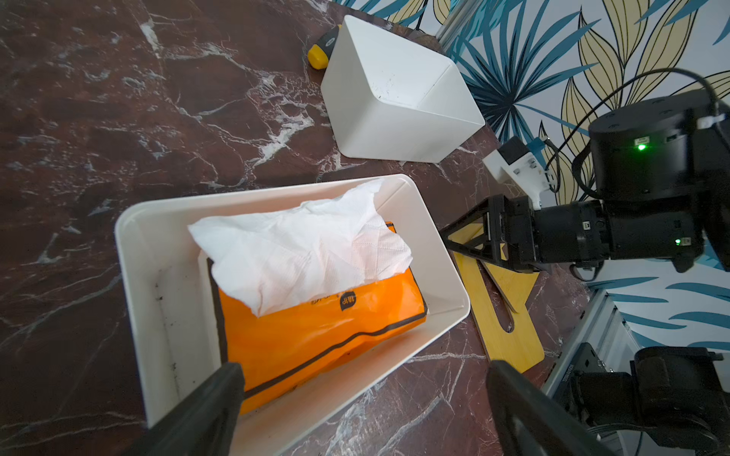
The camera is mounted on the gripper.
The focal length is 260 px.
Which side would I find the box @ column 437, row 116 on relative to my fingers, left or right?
Right.
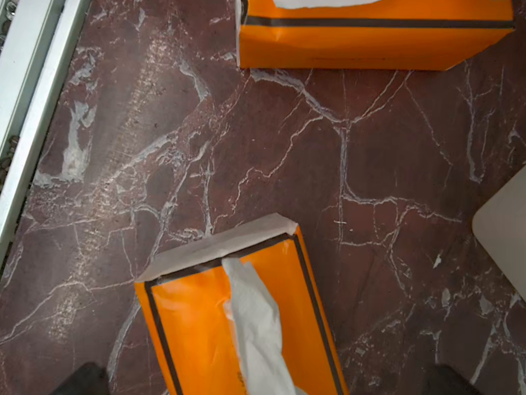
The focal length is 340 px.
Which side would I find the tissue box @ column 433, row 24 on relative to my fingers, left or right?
Right.
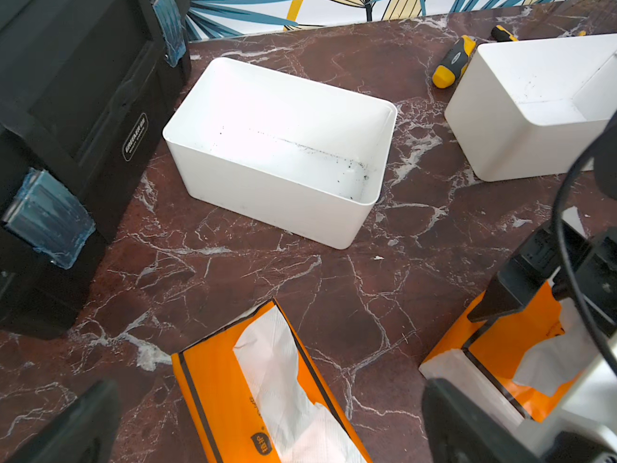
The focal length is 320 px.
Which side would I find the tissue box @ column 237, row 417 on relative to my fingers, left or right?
Left.
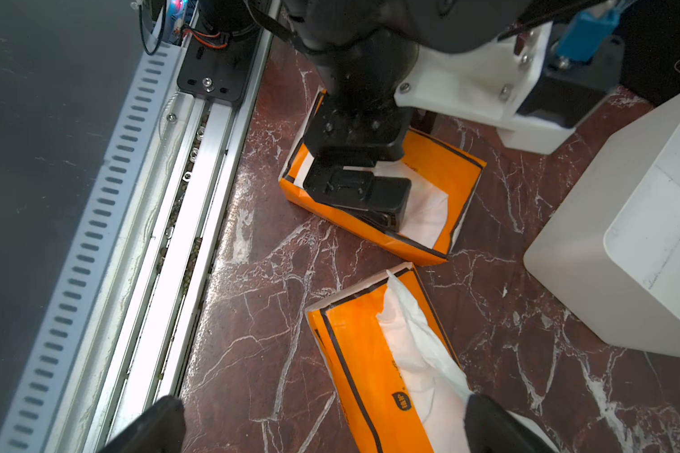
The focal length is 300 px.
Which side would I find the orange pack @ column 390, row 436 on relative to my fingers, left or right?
Right.
